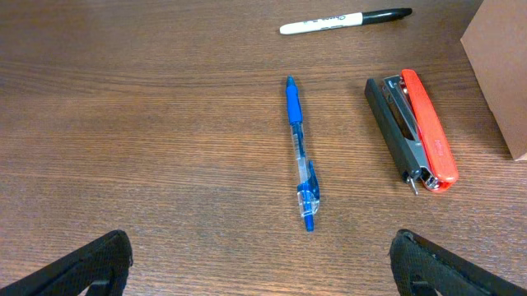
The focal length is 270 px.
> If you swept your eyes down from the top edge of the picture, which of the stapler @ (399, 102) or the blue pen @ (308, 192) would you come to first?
the stapler
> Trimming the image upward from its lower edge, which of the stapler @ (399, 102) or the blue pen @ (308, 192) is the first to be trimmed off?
the blue pen
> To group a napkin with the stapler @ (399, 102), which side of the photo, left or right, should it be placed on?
right
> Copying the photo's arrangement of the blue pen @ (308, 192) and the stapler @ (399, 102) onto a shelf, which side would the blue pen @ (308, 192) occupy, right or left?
left
